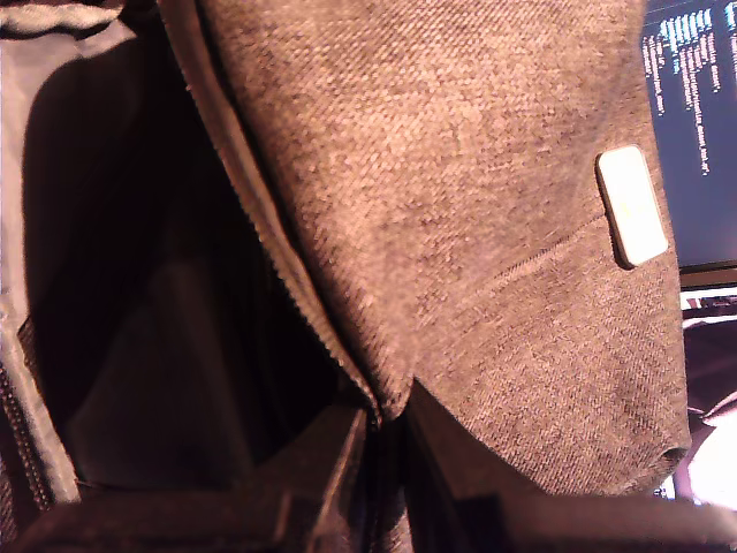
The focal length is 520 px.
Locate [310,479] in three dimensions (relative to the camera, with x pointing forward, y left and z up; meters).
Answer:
(0.081, 0.010, -0.031)

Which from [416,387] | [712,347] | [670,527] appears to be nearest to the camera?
[670,527]

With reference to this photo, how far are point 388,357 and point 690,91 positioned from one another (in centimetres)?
53.0

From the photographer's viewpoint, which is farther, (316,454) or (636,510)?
(316,454)

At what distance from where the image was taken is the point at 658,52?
0.505 metres

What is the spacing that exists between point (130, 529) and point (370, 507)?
69 mm

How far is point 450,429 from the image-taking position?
3.88 inches

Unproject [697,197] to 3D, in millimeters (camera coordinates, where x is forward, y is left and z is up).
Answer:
(507, -311, 79)

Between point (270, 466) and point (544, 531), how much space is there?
1.88 inches

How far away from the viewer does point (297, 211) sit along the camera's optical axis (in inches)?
3.88

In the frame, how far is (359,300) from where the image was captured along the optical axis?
10.5cm

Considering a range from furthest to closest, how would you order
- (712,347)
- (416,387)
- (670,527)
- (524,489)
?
(712,347)
(416,387)
(524,489)
(670,527)

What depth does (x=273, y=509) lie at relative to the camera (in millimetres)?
55

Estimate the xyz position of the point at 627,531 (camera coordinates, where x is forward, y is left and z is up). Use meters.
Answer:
(0.052, -0.025, -0.025)

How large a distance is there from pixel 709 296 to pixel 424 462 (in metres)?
0.512

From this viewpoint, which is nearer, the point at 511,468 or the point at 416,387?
the point at 511,468

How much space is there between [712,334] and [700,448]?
10.7 centimetres

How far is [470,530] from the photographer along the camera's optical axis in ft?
0.218

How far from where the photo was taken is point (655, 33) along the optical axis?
50.4cm

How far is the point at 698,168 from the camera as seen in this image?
1.655 feet

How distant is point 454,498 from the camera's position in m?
0.075

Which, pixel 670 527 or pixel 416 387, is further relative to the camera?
pixel 416 387
